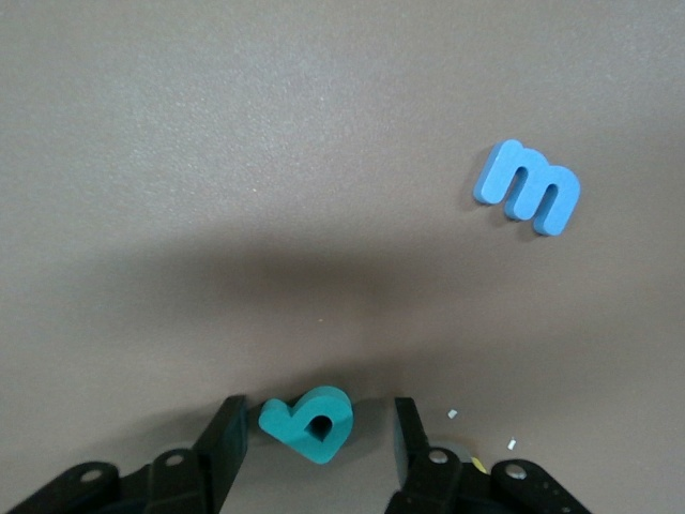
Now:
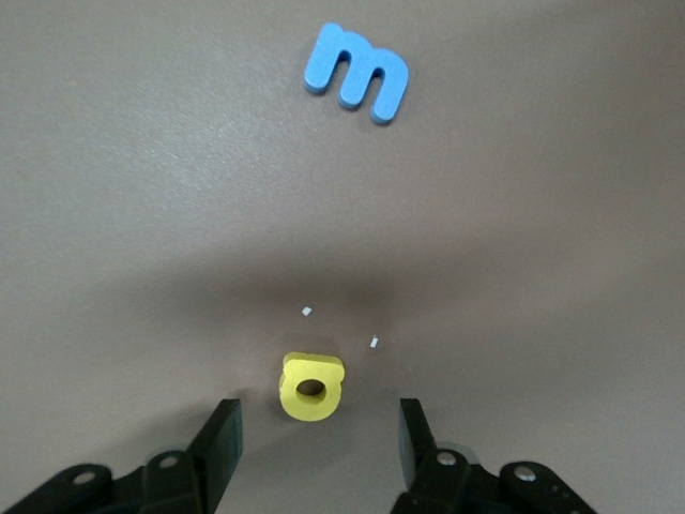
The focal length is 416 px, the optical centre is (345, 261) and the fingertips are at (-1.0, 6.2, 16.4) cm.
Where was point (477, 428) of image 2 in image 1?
out of view
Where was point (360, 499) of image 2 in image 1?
out of view
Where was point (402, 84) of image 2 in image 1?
[573, 200]
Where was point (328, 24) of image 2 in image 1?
[508, 140]
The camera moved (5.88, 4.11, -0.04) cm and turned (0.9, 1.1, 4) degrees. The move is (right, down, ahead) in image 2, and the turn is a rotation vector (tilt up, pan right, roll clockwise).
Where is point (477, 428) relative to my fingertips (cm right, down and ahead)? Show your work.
Same point in image 1: out of view, so can't triangulate
Estimated depth ≈ 18.4 cm
Right of the camera = (x - centre x) × depth / focal length = (477 - 345) × 18.4 / 416 = 5.8 cm
Down from the camera = (y - centre y) × depth / focal length = (428 - 261) × 18.4 / 416 = 7.4 cm
From the fingertips = (right, down, depth) - fingertips = (5.8, 7.4, 18.4) - (-1.0, 6.2, 16.4) = (6.8, 1.2, 2.0) cm
Is that point where the fingertips would close? no
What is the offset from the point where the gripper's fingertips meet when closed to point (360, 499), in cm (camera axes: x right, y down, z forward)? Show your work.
Same point in image 1: out of view, so can't triangulate
Estimated depth ≈ 17.8 cm
Right of the camera = (x - centre x) × depth / focal length = (360 - 345) × 17.8 / 416 = 0.6 cm
Down from the camera = (y - centre y) × depth / focal length = (499 - 261) × 17.8 / 416 = 10.2 cm
From the fingertips = (right, down, depth) - fingertips = (0.6, 10.2, 17.8) - (-1.0, 6.2, 16.4) = (1.6, 4.0, 1.4) cm
Is that point where the fingertips would close? no
